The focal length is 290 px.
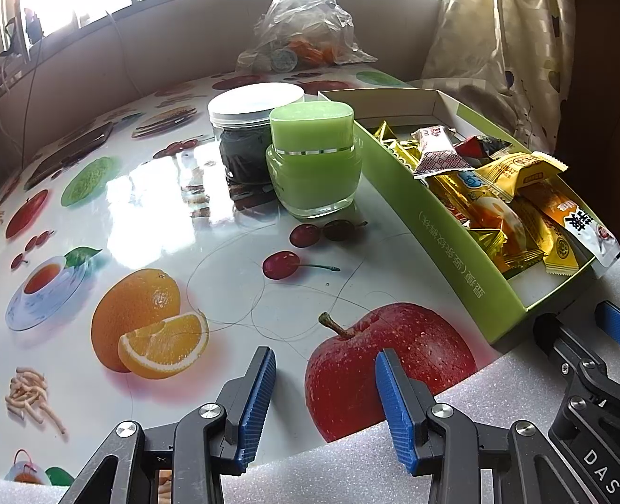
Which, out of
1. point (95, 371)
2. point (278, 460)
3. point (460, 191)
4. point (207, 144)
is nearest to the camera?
point (278, 460)

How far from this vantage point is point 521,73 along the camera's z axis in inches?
16.08

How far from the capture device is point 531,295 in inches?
5.31

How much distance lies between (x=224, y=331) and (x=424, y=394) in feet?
0.32

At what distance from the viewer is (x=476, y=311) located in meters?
0.13

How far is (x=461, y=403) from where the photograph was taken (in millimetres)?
100

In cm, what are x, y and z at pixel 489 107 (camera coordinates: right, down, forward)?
(39.7, -34.1, 50.5)

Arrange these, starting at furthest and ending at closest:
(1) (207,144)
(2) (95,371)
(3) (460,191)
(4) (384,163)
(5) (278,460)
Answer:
(1) (207,144) → (4) (384,163) → (3) (460,191) → (2) (95,371) → (5) (278,460)

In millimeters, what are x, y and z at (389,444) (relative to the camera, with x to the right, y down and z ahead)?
(31, 74, 92)

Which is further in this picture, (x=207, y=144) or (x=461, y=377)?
(x=207, y=144)

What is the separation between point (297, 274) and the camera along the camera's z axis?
155 millimetres

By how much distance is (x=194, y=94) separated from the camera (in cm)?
39.7

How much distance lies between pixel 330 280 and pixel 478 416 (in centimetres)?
10.1

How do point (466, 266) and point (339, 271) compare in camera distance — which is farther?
point (339, 271)

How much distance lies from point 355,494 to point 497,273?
11.0 centimetres

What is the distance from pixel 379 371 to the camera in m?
0.11

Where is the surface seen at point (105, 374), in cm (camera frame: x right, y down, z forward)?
(-11.2, 6.1, 11.7)

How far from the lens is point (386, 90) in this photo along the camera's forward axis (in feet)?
0.85

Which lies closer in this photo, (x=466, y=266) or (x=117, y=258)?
(x=466, y=266)

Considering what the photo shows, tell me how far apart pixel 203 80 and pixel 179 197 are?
0.40 metres

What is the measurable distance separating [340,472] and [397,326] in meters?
0.07

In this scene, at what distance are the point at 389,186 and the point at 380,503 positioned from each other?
0.574ft

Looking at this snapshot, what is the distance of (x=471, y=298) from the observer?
0.426ft
